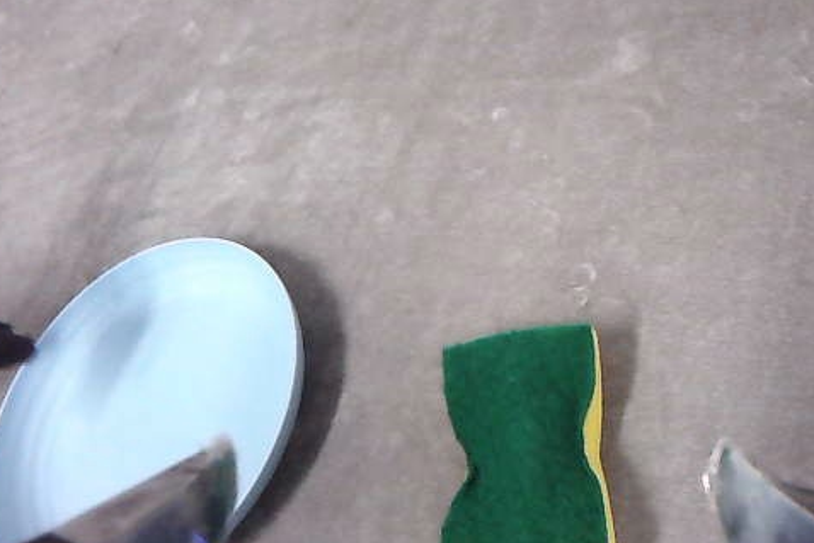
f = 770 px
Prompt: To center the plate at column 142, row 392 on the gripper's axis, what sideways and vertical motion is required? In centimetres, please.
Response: left by 18.5cm and down by 12.2cm

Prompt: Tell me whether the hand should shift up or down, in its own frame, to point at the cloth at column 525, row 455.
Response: down

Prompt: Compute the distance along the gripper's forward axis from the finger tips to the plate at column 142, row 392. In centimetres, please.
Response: around 26.8cm

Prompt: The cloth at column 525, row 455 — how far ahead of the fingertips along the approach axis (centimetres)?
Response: around 13.8cm

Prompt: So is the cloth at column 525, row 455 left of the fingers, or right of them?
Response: right

